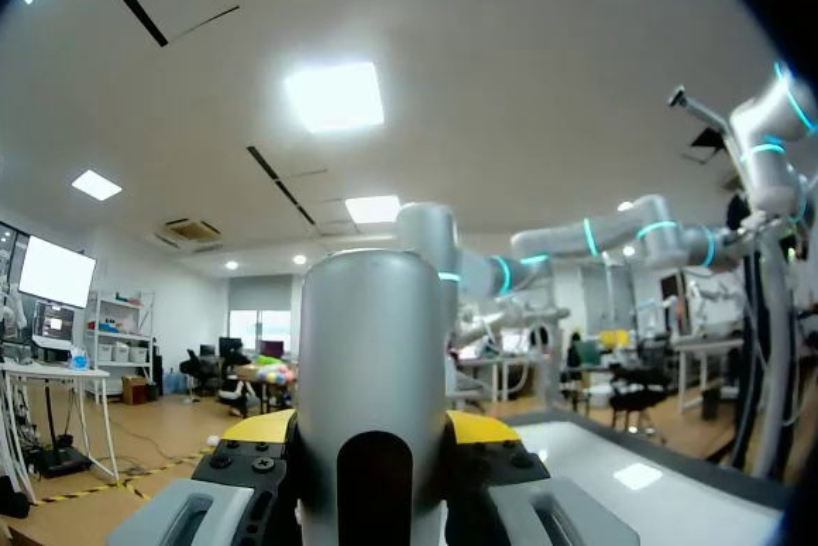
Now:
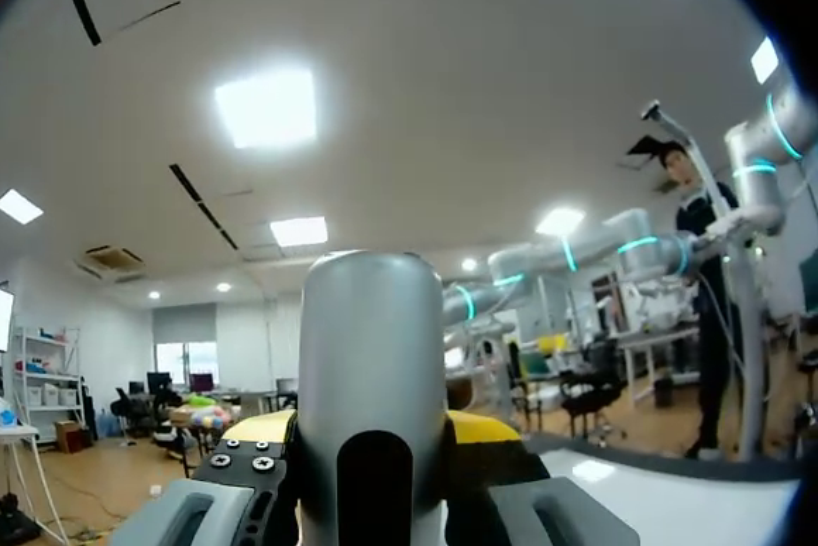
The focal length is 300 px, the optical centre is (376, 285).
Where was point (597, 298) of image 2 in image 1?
[664, 297]
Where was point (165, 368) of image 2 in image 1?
[237, 334]
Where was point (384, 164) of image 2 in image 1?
[451, 147]
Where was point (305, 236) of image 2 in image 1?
[379, 214]
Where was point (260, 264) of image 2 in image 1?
[336, 239]
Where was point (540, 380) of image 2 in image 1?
[591, 371]
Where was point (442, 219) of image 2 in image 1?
[511, 202]
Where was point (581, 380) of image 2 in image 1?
[631, 376]
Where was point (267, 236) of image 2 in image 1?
[342, 212]
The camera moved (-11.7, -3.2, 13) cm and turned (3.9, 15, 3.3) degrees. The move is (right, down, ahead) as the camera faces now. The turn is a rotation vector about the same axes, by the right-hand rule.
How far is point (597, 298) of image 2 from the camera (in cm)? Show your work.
In image 1: (664, 297)
Lens distortion: too large to triangulate
Depth ≈ 439.5 cm
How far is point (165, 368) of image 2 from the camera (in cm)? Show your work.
In image 1: (237, 334)
Lens distortion: too large to triangulate
Depth ≈ 421.5 cm
